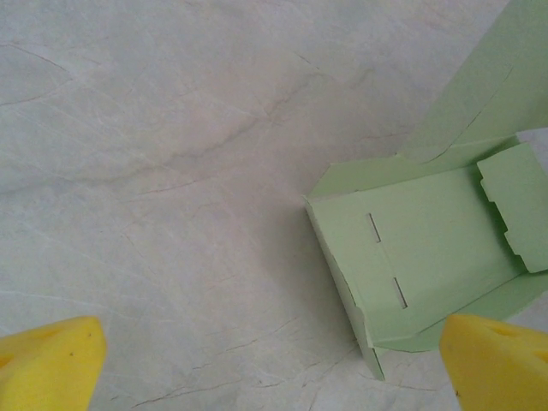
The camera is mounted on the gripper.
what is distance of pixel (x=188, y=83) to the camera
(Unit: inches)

8.1in

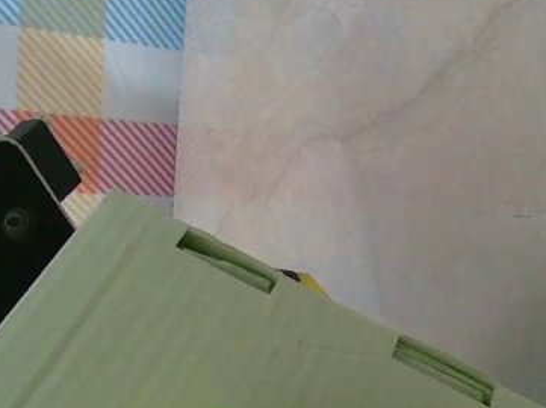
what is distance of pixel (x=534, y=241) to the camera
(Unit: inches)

7.9in

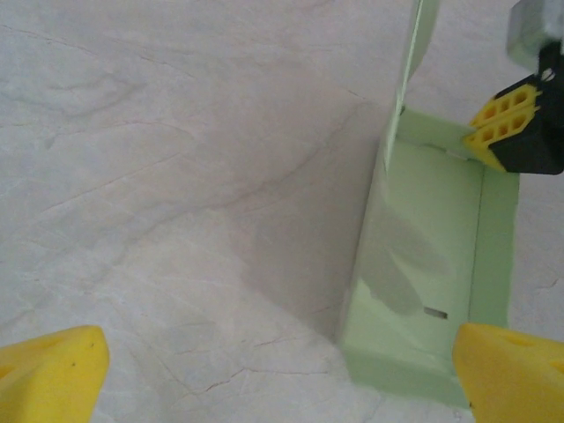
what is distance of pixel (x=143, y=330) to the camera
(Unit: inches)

8.9in

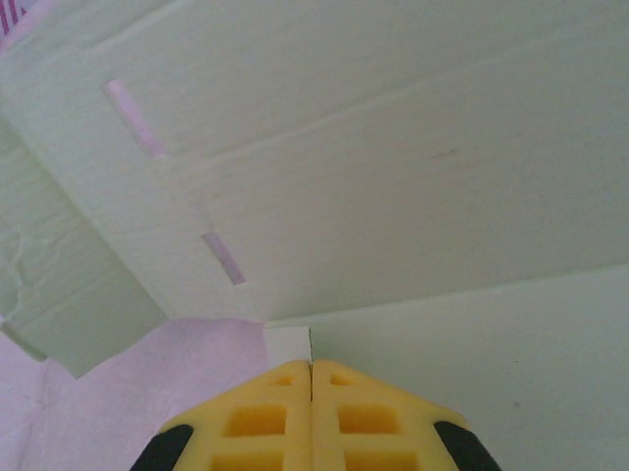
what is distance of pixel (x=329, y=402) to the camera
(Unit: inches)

2.7in

